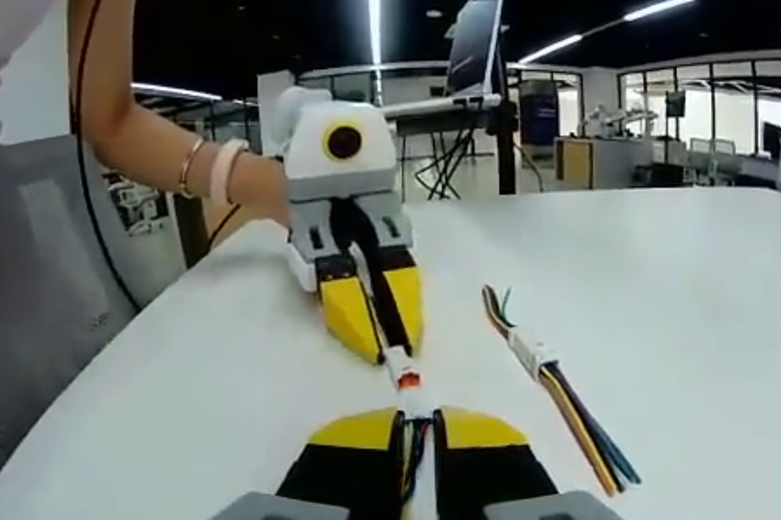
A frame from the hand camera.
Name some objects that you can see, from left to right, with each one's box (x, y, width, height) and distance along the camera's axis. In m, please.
multicolored wire bundle: [402, 417, 29, 89], 0.122 m
multicolored wire bundle: [482, 285, 160, 212], 0.091 m
computer monitor: [664, 90, 21, 28], 3.500 m
gray mesh chair: [687, 137, 26, 46], 3.818 m

